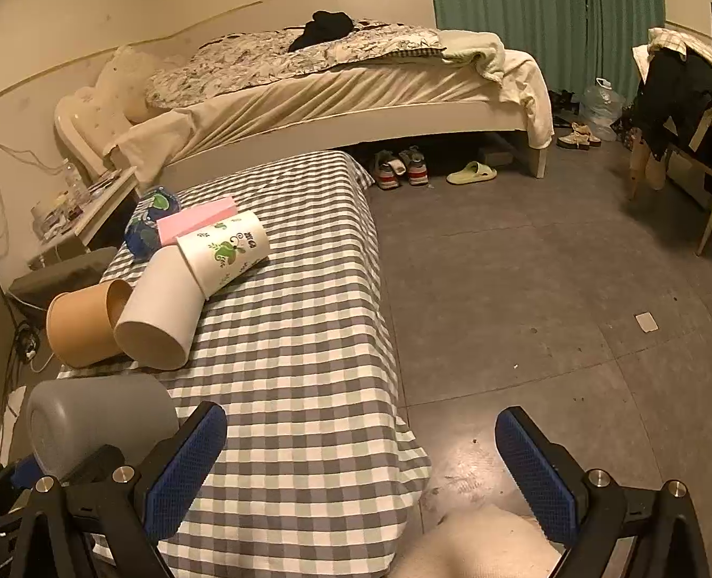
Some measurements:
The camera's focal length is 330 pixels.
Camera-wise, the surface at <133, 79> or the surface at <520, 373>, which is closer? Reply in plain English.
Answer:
I'd say the surface at <520, 373>.
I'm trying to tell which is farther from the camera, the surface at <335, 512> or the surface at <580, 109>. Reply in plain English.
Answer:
The surface at <580, 109>, by depth.
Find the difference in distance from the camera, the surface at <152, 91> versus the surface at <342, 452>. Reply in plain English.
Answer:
Roughly 989 mm.
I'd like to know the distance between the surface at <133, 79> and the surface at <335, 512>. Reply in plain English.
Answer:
Just about 2195 mm.
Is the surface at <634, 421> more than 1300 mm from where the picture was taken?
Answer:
no
